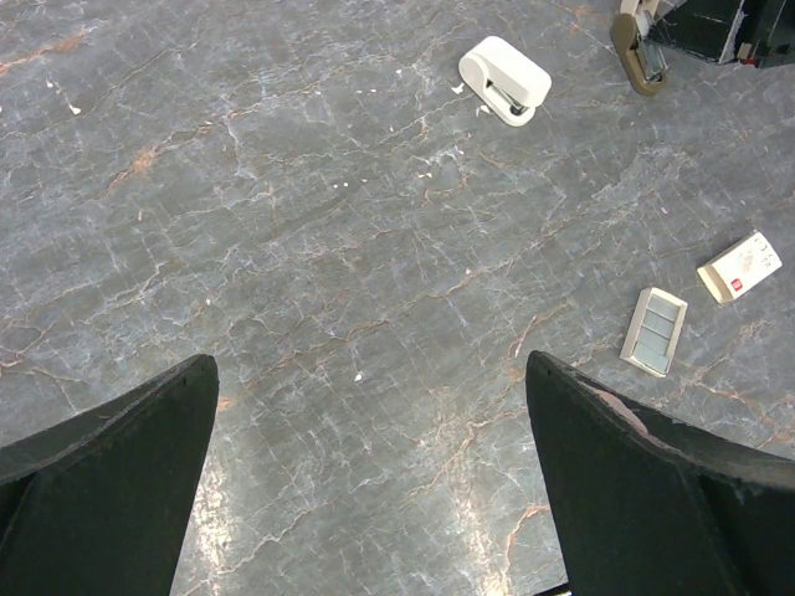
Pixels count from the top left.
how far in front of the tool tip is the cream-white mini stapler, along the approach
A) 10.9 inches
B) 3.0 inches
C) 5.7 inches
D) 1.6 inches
A
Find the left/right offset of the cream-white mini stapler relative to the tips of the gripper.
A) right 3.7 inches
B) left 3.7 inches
A
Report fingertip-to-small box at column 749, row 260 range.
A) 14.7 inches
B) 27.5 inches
A
